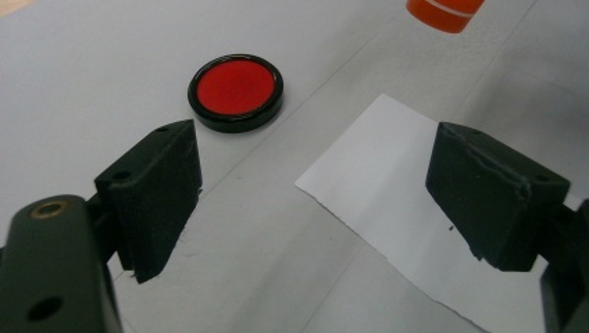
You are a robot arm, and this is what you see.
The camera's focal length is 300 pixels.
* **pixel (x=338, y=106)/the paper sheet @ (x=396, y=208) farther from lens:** pixel (x=338, y=106)
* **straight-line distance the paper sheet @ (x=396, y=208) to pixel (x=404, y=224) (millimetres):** 10
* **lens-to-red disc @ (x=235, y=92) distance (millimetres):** 215
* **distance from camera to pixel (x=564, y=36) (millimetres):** 260
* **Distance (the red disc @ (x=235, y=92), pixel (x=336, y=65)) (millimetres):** 87
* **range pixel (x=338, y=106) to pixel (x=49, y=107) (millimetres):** 217
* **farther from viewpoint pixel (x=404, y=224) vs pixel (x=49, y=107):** pixel (x=49, y=107)
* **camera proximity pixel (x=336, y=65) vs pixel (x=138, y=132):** pixel (x=138, y=132)
